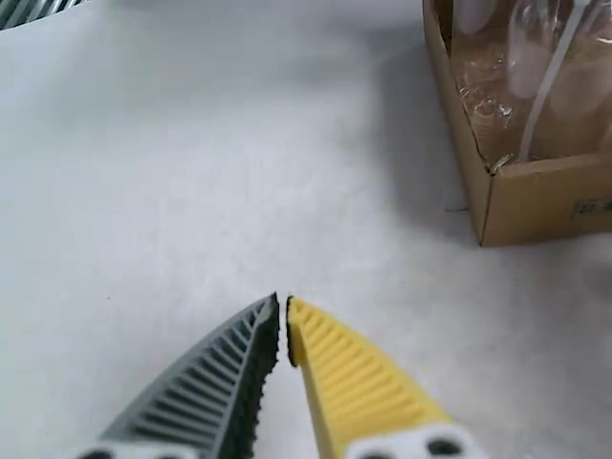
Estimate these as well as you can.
Tell me which of point (21, 123) and the bare table at (191, 143) sits nearer to the lens.

The bare table at (191, 143).

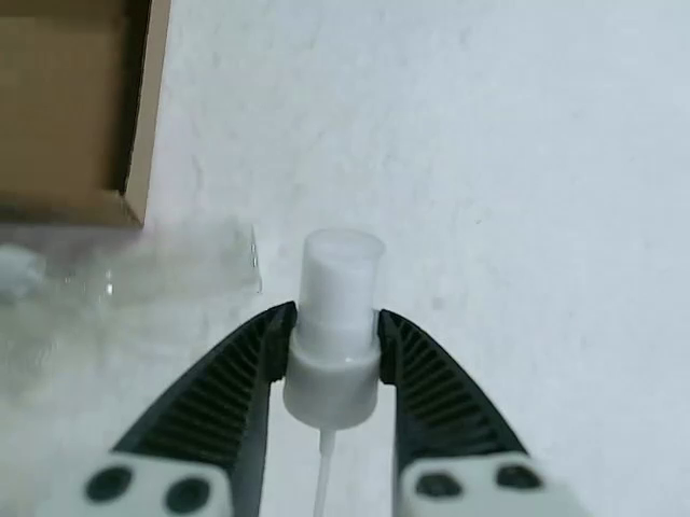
Tell me which of the thin tube at (321, 474) and point (542, 65) sits nearer to the lens.

The thin tube at (321, 474).

